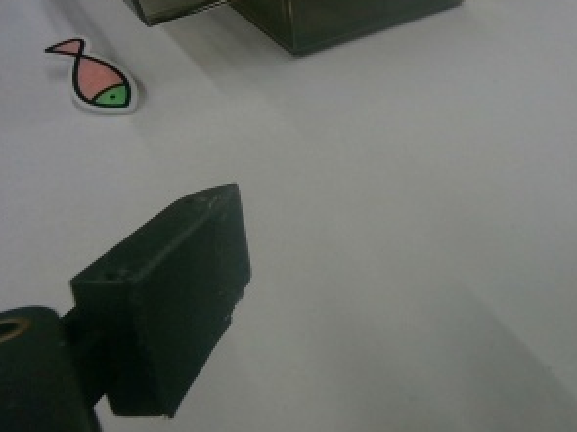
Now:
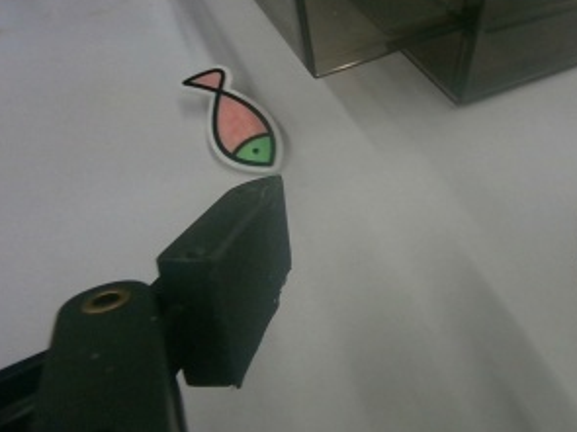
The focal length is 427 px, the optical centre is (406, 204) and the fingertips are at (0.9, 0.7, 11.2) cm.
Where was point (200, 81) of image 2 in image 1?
[61, 48]
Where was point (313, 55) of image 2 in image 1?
[138, 0]
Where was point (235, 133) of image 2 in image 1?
[94, 84]
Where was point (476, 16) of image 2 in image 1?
out of view
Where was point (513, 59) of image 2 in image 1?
[336, 14]
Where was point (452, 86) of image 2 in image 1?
[287, 39]
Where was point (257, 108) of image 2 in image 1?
[113, 65]
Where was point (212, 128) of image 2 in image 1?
[72, 82]
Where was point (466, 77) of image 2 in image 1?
[294, 28]
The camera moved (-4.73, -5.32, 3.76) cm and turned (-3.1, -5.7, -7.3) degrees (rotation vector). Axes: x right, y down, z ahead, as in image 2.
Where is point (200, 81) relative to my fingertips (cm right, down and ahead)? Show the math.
Match in image 1: (61, 48)
Lens distortion: small
Without the rotation = (61, 48) rotated by (3.1, 5.7, 7.3) degrees = (142, -5)
Parallax in y = -5 − 81 = -86 px
Pixels from centre = -5 − 204 = -209 px
Depth = (focal length × move down − pixels from centre × move ahead) / parallax = (427 × (-5.32) − (-209) × 3.76) / (-86) = (-2271.64 − (-785.84)) / (-86) = -1485.8 / (-86) = 17.3 cm
Right of the camera = (x − centre x) × depth / focal length = (200 − 406) × 17.3 / 427 = -8.3 cm
Down from the camera = (y − centre y) × depth / focal length = (81 − 204) × 17.3 / 427 = -5.0 cm
Offset = (right, down, depth) − fingertips = (-8.3, -5.0, 17.3) − (0.9, 0.7, 11.2) = (-9.2, -5.7, 6.1) cm
If I closed now, would that point be between the fingertips? no
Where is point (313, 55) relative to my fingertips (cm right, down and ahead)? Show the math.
Match in image 1: (138, 0)
Lens distortion: small
Without the rotation = (138, 0) rotated by (3.1, 5.7, 7.3) degrees = (215, -47)
Parallax in y = -47 − 55 = -102 px
Pixels from centre = -47 − 204 = -251 px
Depth = (focal length × move down − pixels from centre × move ahead) / parallax = (427 × (-5.32) − (-251) × 3.76) / (-102) = (-2271.64 − (-943.76)) / (-102) = -1327.88 / (-102) = 13.0 cm
Right of the camera = (x − centre x) × depth / focal length = (313 − 406) × 13.0 / 427 = -2.8 cm
Down from the camera = (y − centre y) × depth / focal length = (55 − 204) × 13.0 / 427 = -4.5 cm
Offset = (right, down, depth) − fingertips = (-2.8, -4.5, 13.0) − (0.9, 0.7, 11.2) = (-3.7, -5.2, 1.8) cm
If I closed now, would that point be between the fingertips? no
